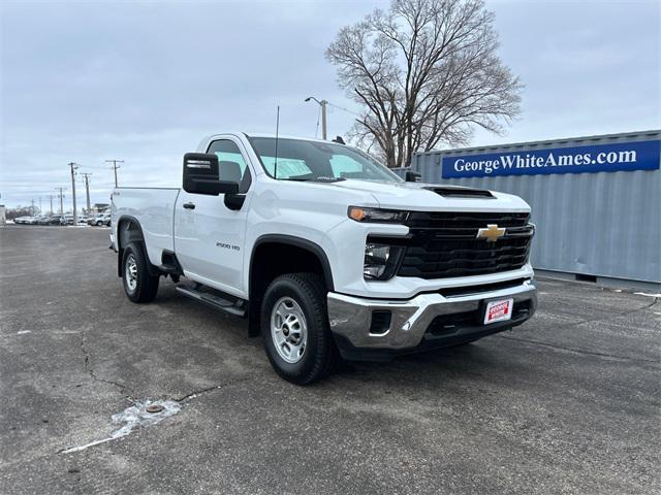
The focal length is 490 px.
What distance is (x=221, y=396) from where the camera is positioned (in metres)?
3.62

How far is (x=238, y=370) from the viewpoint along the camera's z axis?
4160 mm

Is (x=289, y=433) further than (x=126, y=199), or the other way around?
(x=126, y=199)

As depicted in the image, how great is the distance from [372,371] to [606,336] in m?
3.04

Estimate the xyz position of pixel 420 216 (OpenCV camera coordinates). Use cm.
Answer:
(59, -21, 320)

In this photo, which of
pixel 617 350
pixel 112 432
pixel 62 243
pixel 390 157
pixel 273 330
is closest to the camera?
pixel 112 432

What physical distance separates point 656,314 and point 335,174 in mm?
5262

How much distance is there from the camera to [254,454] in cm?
282

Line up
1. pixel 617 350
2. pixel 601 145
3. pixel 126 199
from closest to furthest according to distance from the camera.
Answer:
pixel 617 350 → pixel 126 199 → pixel 601 145

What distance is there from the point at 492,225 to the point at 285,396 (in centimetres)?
197

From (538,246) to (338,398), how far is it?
8202mm

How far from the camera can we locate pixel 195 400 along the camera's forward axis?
11.6 ft

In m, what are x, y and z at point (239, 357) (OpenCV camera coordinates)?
(-0.84, 1.01, 4.52)

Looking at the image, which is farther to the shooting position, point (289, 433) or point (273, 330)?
point (273, 330)

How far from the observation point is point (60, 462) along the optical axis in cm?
271

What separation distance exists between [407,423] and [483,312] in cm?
95

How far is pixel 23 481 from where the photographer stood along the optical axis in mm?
2531

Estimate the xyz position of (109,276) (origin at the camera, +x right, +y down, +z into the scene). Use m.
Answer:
(-4.26, 0.57, 9.45)

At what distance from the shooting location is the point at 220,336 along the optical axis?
5199 mm

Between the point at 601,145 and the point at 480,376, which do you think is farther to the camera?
the point at 601,145

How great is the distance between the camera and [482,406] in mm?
3492

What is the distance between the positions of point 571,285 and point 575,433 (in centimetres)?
696

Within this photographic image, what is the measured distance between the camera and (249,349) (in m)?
4.77
